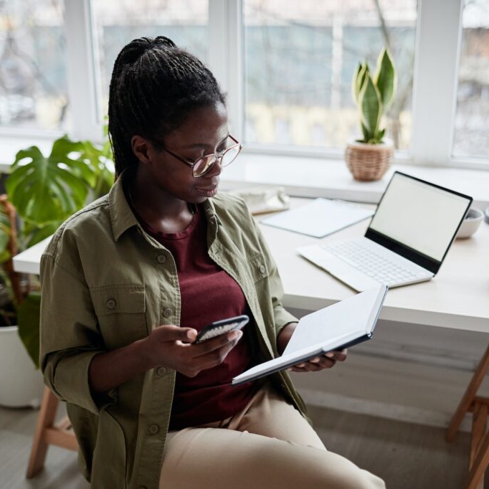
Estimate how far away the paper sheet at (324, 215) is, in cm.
196.1
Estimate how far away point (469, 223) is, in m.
1.80
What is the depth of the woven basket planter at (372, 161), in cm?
216.9
